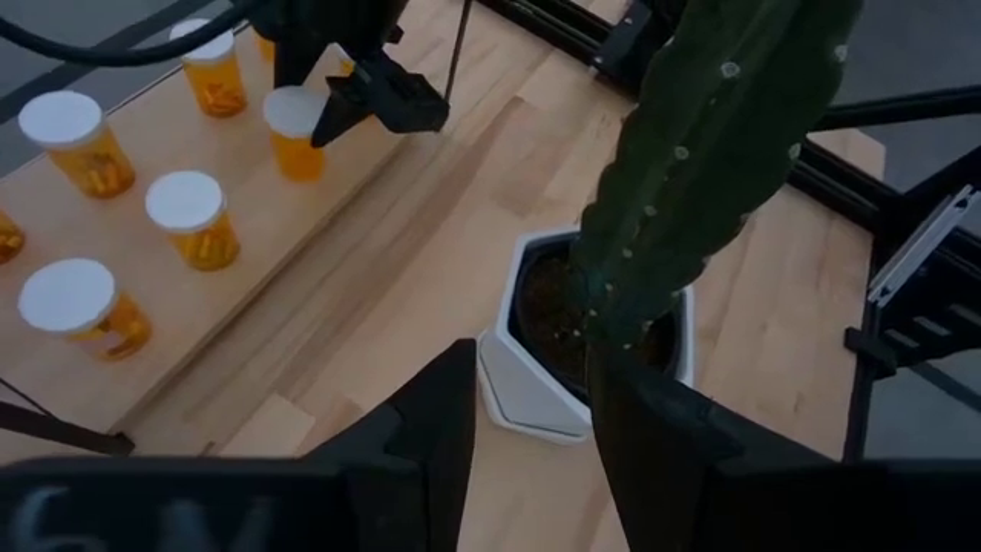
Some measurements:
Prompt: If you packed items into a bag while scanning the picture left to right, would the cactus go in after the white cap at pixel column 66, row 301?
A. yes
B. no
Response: A. yes

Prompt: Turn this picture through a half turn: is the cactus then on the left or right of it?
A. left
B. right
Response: A. left

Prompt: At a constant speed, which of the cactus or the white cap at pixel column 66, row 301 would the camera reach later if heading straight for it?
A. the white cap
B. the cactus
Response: A. the white cap

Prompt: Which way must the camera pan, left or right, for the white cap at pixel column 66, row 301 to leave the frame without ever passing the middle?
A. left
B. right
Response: B. right

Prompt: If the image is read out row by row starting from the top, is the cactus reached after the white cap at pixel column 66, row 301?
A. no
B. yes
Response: A. no

